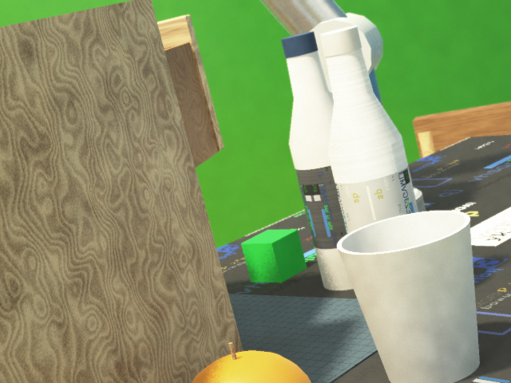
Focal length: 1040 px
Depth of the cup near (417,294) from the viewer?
I'd estimate 66.1 cm.

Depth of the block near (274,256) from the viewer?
I'd estimate 100.7 cm.

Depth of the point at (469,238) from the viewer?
I'd estimate 67.9 cm.

